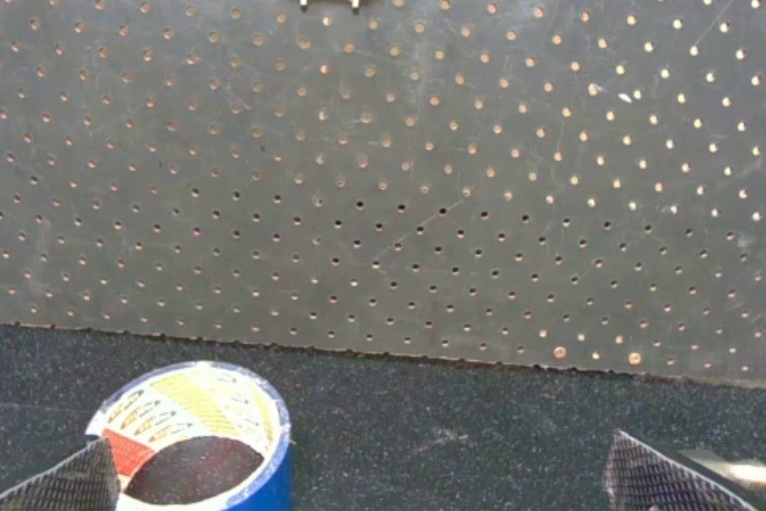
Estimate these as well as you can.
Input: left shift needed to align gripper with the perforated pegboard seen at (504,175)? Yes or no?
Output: no
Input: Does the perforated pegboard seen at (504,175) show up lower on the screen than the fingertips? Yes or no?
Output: no
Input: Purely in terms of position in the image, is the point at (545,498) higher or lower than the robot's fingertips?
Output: lower
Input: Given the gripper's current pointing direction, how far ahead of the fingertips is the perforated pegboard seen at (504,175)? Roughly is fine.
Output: 9 in
